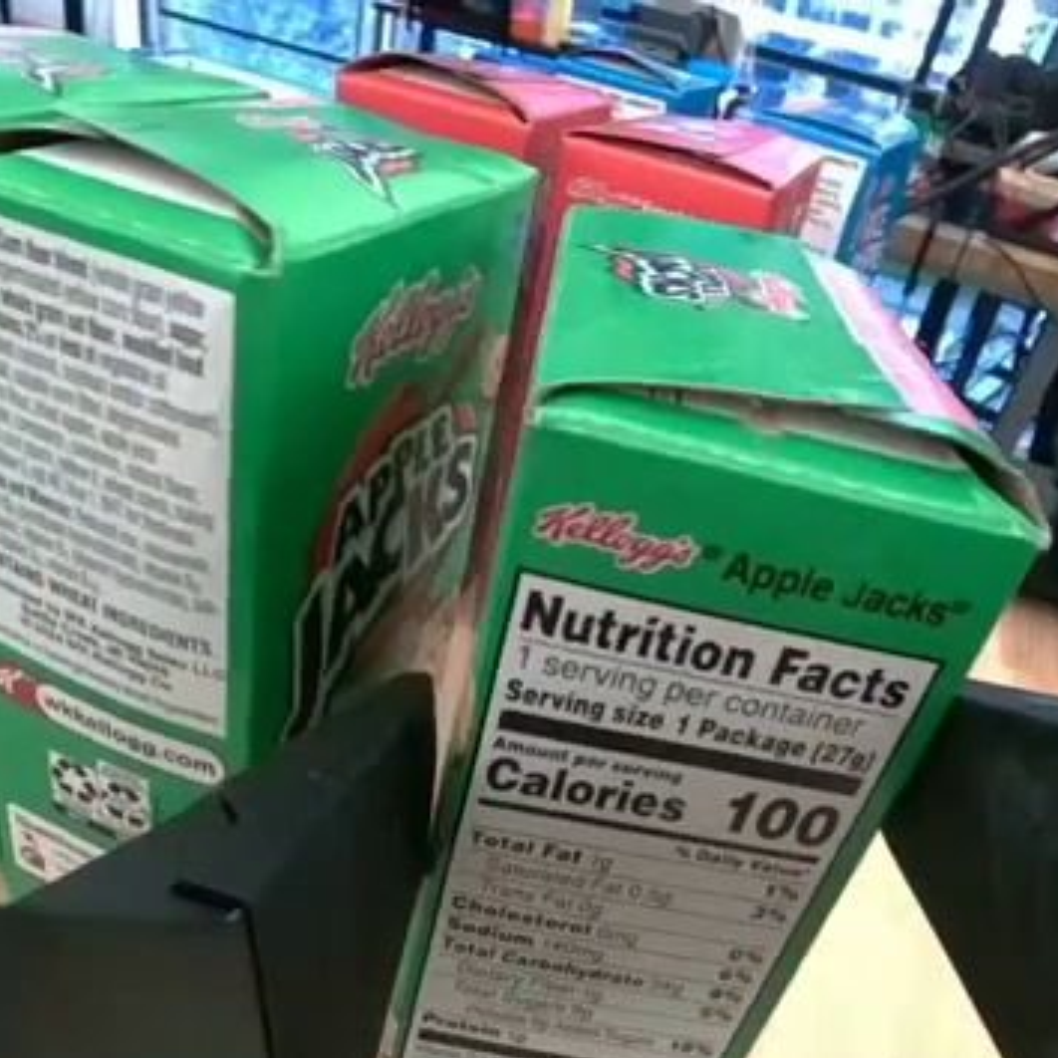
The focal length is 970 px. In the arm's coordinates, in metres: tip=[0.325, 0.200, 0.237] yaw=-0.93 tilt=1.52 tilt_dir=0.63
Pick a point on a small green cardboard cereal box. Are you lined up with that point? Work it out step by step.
Small green cardboard cereal box: pixel (712, 688)
Spot straight below the gripper: (644, 715)
Error right in the picture ≈ -0.001 m
Error up in the picture ≈ -0.024 m (measured parallel to the ground, though from here the point appears above the landing spot)
Picture right, in the arm's axes = (cos(yaw), sin(yaw)) = (cos(-0.93), sin(-0.93)) = (0.598, -0.802)
Picture up, in the arm's axes = (-sin(yaw), cos(yaw)) = (0.802, 0.598)
Move = error right × picture right + error up × picture up = -0.001 × (0.598, -0.802) + (-0.024) × (0.802, 0.598) = (-0.020, -0.014) m
New position = tip + move = (0.325, 0.200) + (-0.020, -0.014) = (0.305, 0.186) m
Length of the move = √((-0.020)² + (-0.014)²) = 0.024 m
Lined up (within 0.02 m)? 0.024 ≥ 0.02, so no
